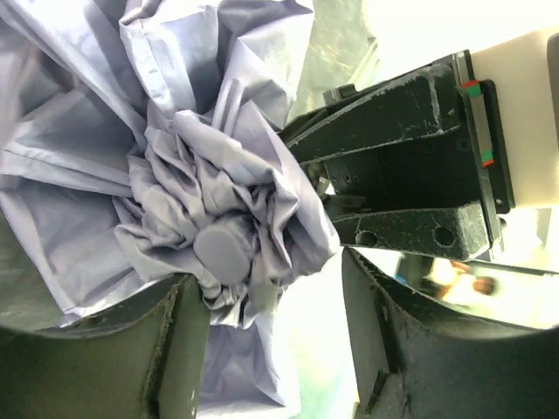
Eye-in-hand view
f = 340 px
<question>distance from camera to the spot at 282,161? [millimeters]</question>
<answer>about 133 millimeters</answer>
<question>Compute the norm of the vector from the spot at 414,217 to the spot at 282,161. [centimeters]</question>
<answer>about 5.6 centimeters</answer>
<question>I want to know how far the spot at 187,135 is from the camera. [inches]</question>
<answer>about 5.6 inches</answer>
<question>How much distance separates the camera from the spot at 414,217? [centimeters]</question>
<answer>about 13.3 centimeters</answer>
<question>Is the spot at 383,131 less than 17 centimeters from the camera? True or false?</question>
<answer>true</answer>
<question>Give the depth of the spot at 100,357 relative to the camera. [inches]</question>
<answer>about 2.0 inches</answer>
